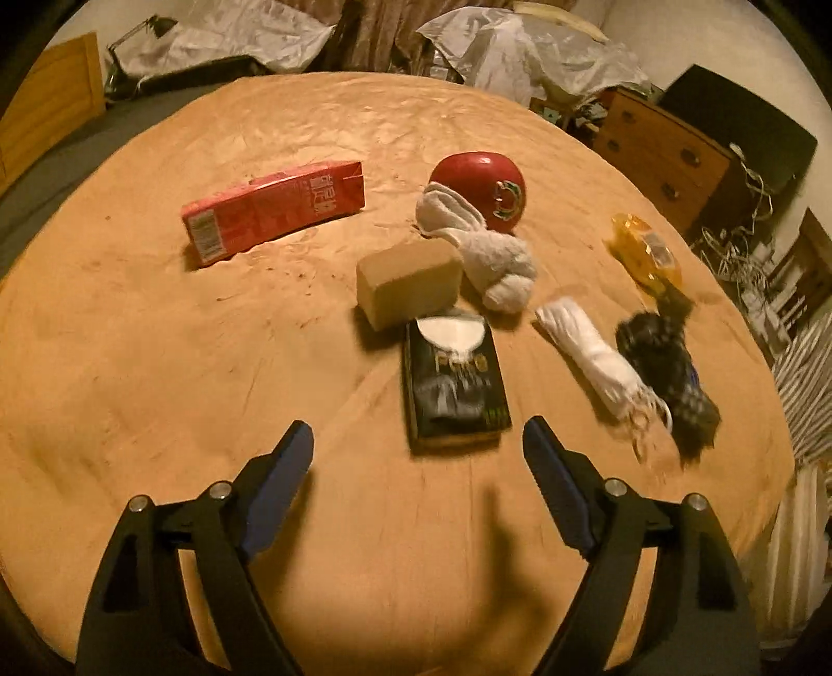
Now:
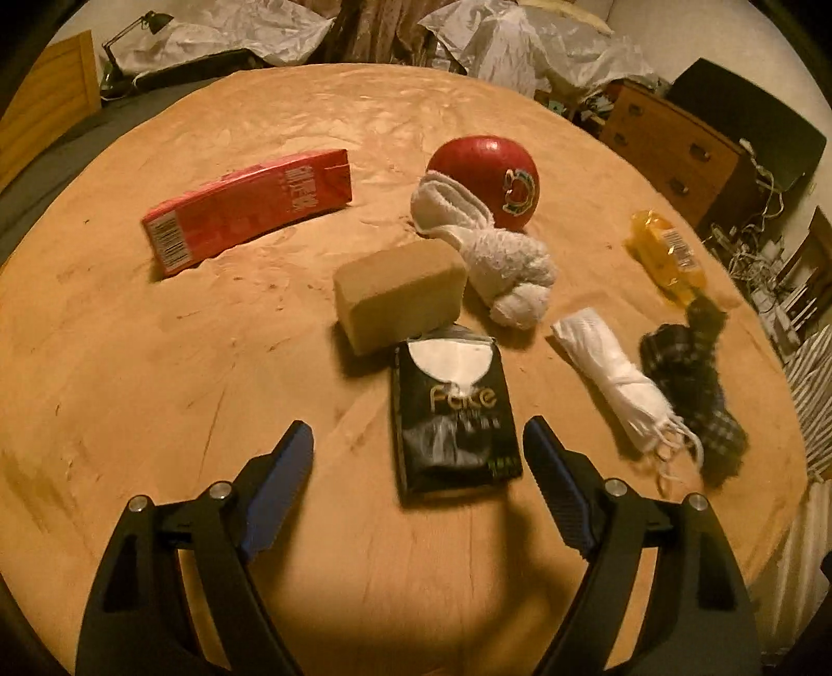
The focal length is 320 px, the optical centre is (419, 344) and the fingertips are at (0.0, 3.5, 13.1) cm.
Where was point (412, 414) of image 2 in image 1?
[421, 375]
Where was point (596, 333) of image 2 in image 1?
[574, 317]
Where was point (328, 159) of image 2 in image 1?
[346, 170]
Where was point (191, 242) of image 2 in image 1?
[225, 238]
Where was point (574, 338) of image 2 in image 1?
[555, 321]
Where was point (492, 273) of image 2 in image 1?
[484, 267]
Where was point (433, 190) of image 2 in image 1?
[435, 199]
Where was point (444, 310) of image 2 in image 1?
[445, 295]
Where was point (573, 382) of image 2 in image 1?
[554, 358]
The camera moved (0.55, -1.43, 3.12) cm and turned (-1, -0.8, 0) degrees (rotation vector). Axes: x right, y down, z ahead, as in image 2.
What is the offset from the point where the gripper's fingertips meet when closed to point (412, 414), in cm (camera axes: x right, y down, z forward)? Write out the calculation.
Match in image 1: (421, 375)
Lens distortion: small
Corrected for the turn = (421, 375) rotated by (1, 0.8, 0) degrees = (425, 369)
Shift in y = 369 - 414 = -45 px
Pixels from centre = 369 - 344 = 25 px
Depth = (focal length * move down - pixels from centre * move ahead) / shift = (320 * (-1.43) - 25 * 3.12) / (-45) = (-457.6 - 78) / (-45) = -535.6 / (-45) = 11.9 cm
Right of the camera = (x - centre x) * depth / focal length = (412 - 419) * 11.9 / 320 = -0.3 cm
Down from the camera = (y - centre y) * depth / focal length = (414 - 344) * 11.9 / 320 = 2.6 cm
Offset = (right, down, depth) - fingertips = (-0.3, 2.6, 11.9) - (0.0, 3.5, 13.1) = (-0.3, -0.9, -1.2) cm
Is that point where the fingertips would close? maybe
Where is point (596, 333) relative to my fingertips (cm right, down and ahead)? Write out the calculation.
Match in image 1: (574, 317)
Lens distortion: large, but it has little effect on this depth
Corrected for the turn = (574, 317) rotated by (1, 0.8, 0) degrees = (580, 311)
Shift in y = 311 - 333 = -22 px
Pixels from centre = 311 - 344 = -33 px
Depth = (focal length * move down - pixels from centre * move ahead) / shift = (320 * (-1.43) - (-33) * 3.12) / (-22) = (-457.6 - (-102.96)) / (-22) = -354.64 / (-22) = 16.1 cm
Right of the camera ≈ 10.0 cm
Down from the camera ≈ -0.6 cm
Offset = (right, down, depth) - fingertips = (10.0, -0.6, 16.1) - (0.0, 3.5, 13.1) = (10.0, -4.1, 3.0) cm
Is that point where the fingertips would close? no
